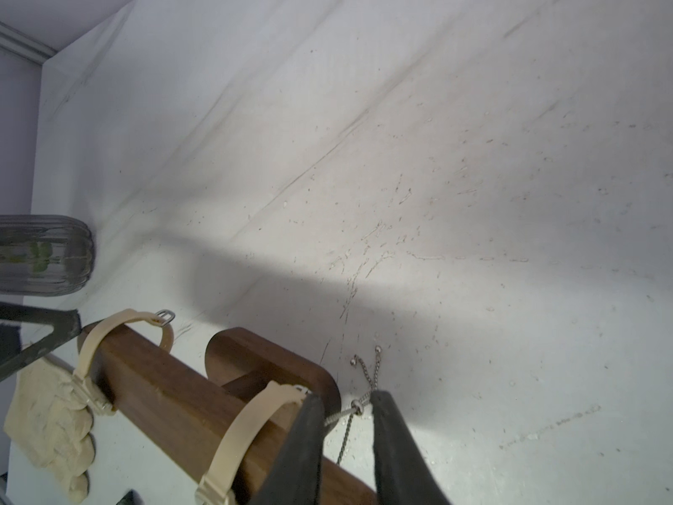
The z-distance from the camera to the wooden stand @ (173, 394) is 6.5 inches.
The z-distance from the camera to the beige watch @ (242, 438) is 5.4 inches.
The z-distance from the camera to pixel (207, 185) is 11.5 inches.
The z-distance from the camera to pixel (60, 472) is 15.2 inches.
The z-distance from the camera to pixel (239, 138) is 10.7 inches.
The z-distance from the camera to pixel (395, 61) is 7.9 inches.
